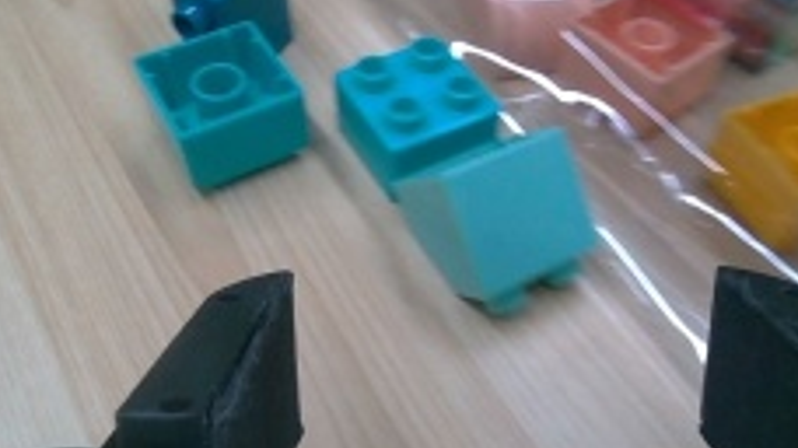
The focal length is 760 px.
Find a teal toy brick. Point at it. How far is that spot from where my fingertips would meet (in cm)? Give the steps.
Where the fingertips would meet: at (499, 314), depth ~ 11.2 cm
Teal toy brick: at (222, 85), depth ~ 19.1 cm
Forward = object depth - fingertip depth = 19.1 - 11.2 = 7.9 cm
Right of the fingertips ~ -6.3 cm
Down from the fingertips ~ -5.3 cm
Distance = sqrt(forward**2 + right**2 + down**2) = sqrt(7.9**2 + (-6.3)**2 + (-5.3)**2) = 11.4 cm
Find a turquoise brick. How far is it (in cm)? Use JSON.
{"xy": [418, 106], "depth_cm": 18.3}
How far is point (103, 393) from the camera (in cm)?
16.0
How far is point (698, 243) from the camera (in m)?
0.192
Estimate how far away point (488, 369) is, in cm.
16.9
